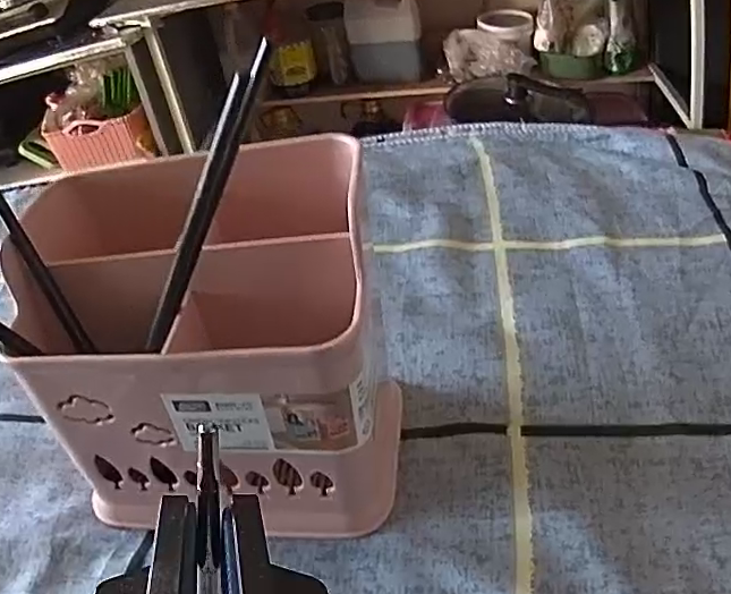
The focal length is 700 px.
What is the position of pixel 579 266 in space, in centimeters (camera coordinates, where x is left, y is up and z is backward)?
(-13.4, 2.0, -42.0)

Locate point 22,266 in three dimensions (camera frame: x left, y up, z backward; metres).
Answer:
(0.144, 0.014, -0.270)

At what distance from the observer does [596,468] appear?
0.300 meters

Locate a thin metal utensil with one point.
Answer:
(206, 478)

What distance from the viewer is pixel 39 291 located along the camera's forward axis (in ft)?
0.903

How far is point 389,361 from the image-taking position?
1.228 feet

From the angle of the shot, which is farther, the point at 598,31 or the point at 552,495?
the point at 598,31

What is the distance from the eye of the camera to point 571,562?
10.37 inches

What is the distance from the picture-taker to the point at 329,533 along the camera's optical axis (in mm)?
291

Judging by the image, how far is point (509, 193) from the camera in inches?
19.35

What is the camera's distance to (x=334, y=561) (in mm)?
281

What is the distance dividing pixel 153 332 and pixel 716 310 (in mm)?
307

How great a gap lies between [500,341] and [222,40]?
132.7 centimetres

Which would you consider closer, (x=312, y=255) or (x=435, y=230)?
(x=312, y=255)

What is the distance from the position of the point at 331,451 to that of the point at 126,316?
0.339 ft

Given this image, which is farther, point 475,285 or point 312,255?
point 475,285

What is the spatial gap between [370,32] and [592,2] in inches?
19.82

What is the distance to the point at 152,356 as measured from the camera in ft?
0.779
